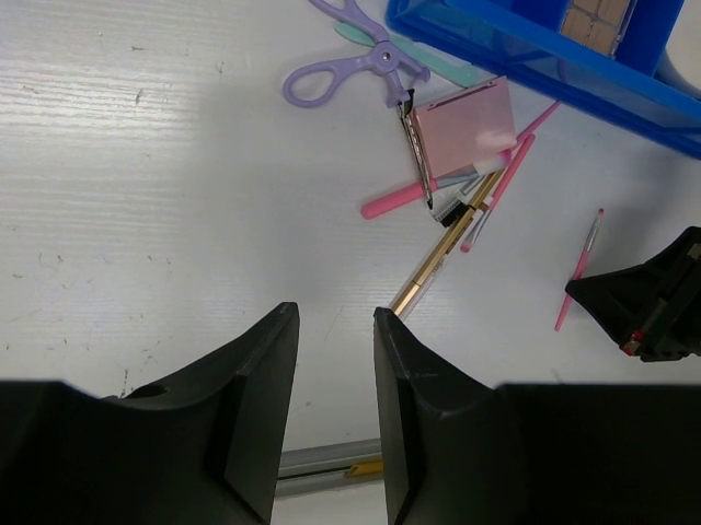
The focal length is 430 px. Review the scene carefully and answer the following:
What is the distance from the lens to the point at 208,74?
0.839 feet

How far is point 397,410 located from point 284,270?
0.240 metres

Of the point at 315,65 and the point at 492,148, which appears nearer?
the point at 315,65

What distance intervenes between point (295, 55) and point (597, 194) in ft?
0.917

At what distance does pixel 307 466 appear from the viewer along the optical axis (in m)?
0.371

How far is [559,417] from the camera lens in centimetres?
3.2

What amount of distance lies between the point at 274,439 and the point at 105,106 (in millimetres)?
225

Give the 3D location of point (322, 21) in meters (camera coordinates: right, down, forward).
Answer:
(-0.017, -0.152, 0.265)

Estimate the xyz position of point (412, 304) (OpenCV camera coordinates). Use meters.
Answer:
(0.050, 0.031, 0.348)

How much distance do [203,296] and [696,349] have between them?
34.7 cm

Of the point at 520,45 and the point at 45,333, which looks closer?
the point at 520,45

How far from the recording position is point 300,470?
0.371 metres

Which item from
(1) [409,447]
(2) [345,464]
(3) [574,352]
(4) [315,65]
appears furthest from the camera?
(3) [574,352]

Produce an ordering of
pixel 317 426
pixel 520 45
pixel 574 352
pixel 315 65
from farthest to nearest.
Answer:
pixel 574 352 → pixel 317 426 → pixel 315 65 → pixel 520 45

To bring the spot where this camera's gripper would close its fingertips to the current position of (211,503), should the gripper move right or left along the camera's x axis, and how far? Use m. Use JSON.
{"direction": "left", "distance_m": 0.017}

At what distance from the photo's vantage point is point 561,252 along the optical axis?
0.380 meters

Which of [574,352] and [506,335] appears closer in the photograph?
[506,335]

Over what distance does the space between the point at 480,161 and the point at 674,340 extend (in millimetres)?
189

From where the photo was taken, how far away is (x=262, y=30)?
0.257 m

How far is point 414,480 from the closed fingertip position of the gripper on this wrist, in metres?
0.089

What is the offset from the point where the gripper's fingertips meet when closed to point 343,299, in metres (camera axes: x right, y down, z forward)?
(0.001, 0.008, 0.180)

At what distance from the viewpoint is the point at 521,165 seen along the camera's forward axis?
1.115 feet

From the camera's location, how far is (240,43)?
255mm

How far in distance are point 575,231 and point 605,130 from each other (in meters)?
0.086

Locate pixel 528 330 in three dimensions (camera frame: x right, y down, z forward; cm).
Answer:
(16.5, 6.0, 39.8)

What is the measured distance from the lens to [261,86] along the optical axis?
266mm

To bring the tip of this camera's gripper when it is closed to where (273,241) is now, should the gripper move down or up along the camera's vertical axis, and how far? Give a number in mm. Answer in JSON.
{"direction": "up", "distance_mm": 34}
